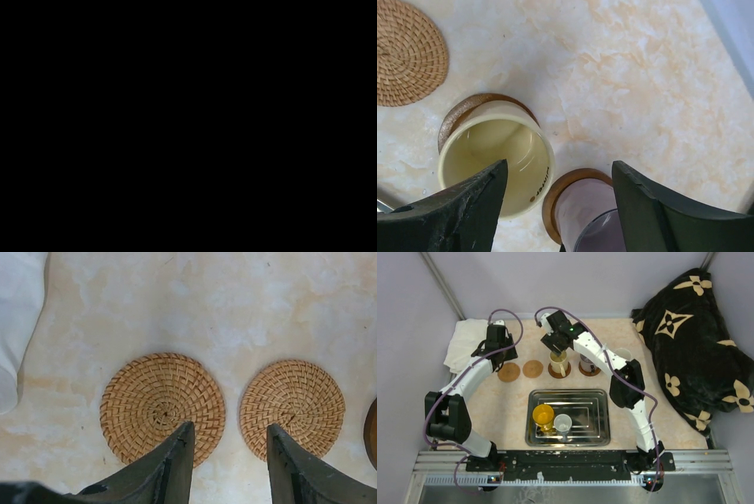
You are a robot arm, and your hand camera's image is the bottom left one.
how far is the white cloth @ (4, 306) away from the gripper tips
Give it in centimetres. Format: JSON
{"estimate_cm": 22.3}
